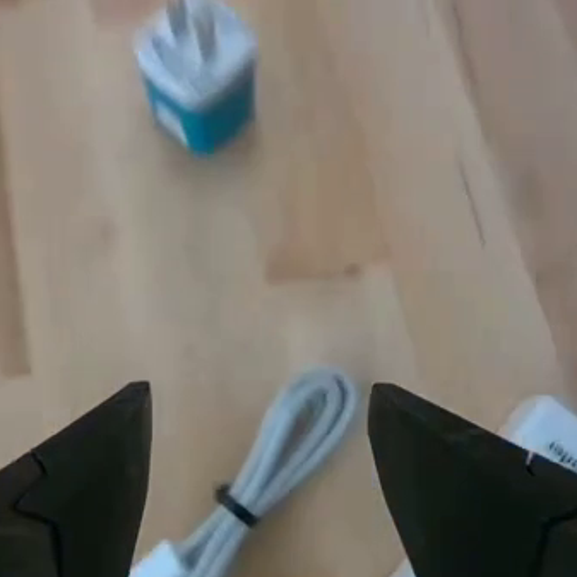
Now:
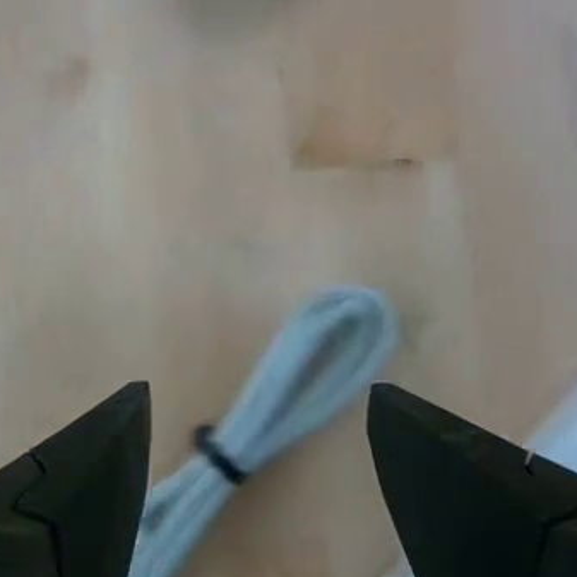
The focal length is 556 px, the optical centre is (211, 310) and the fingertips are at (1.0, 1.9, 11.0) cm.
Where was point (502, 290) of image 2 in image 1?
[438, 358]
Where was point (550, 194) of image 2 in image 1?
[465, 280]
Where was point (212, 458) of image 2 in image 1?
[230, 508]
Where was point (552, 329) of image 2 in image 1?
[480, 384]
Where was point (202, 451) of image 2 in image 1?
[222, 503]
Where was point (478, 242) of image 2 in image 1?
[415, 323]
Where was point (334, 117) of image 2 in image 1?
[295, 243]
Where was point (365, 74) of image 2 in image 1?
[313, 208]
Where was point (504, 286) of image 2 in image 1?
[439, 355]
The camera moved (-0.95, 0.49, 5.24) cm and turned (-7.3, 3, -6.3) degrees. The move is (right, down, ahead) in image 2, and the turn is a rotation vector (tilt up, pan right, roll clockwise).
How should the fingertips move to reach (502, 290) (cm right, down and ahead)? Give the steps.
Same point in image 1: (438, 358)
Lens distortion: small
With the camera's turn undone = (438, 358) rotated by (7.3, -3, 6.3) degrees = (401, 309)
Shift in x = 401 − 502 = -101 px
Pixels from centre = 401 − 211 = 190 px
Depth = (focal length × move right − pixels from centre × move ahead) ÷ shift = (556 × (-0.95) − 190 × 5.24) ÷ (-101) = (-528.2 − 995.6) ÷ (-101) = -1523.8 ÷ (-101) = 15.1 cm
Right of the camera = (x − centre x) × depth ÷ focal length = (502 − 211) × 15.1 ÷ 556 = 7.9 cm
Down from the camera = (y − centre y) × depth ÷ focal length = (290 − 310) × 15.1 ÷ 556 = -0.5 cm
Offset = (right, down, depth) − fingertips = (7.9, -0.5, 15.1) − (1.0, 1.9, 11.0) = (6.9, -2.4, 4.1) cm
Between the fingers? no
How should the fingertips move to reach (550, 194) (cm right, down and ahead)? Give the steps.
Same point in image 1: (465, 280)
Lens distortion: small
With the camera's turn undone = (465, 280) rotated by (7.3, -3, 6.3) degrees = (439, 236)
Shift in x = 439 − 550 = -111 px
Pixels from centre = 439 − 211 = 228 px
Depth = (focal length × move right − pixels from centre × move ahead) ÷ shift = (556 × (-0.95) − 228 × 5.24) ÷ (-111) = (-528.2 − 1194.72) ÷ (-111) = -1722.92 ÷ (-111) = 15.5 cm
Right of the camera ≈ 9.6 cm
Down from the camera ≈ -3.3 cm
Offset = (right, down, depth) − fingertips = (9.6, -3.3, 15.5) − (1.0, 1.9, 11.0) = (8.6, -5.2, 4.5) cm
Between the fingers? no
